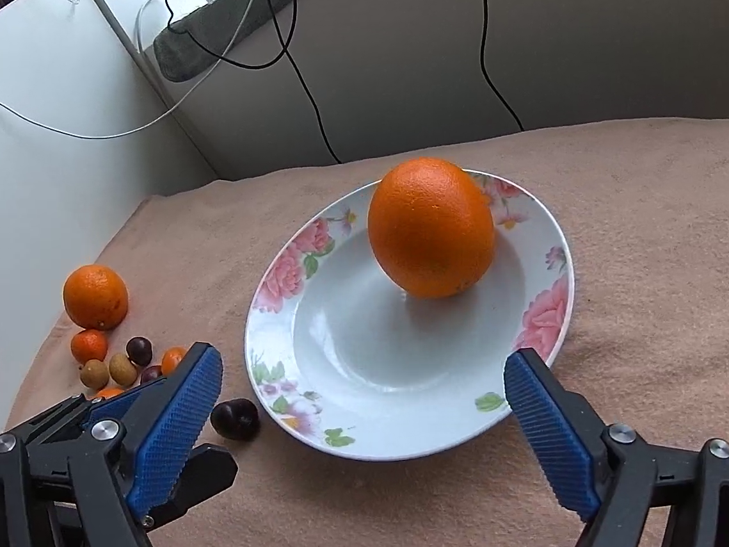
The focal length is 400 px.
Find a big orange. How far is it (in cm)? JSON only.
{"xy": [430, 221], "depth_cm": 18.1}
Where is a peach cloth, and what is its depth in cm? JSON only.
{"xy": [683, 253], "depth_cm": 16.4}
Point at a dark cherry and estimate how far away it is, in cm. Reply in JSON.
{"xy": [235, 418], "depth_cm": 19.6}
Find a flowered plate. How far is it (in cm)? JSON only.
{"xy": [363, 369], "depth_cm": 20.4}
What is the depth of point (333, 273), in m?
0.251
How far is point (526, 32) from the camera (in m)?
0.333
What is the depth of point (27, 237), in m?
0.368
